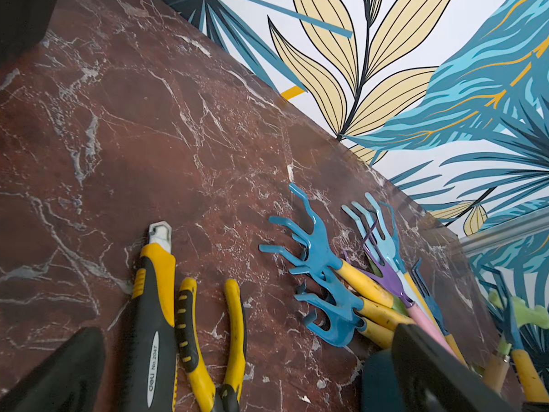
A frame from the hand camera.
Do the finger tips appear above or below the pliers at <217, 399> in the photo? Above
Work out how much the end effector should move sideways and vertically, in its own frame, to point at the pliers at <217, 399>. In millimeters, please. 22 millimeters to the left and 144 millimeters down
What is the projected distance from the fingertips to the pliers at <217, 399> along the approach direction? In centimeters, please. About 5.8 centimeters
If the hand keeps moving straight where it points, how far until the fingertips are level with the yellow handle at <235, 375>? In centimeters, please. About 7.6 centimeters
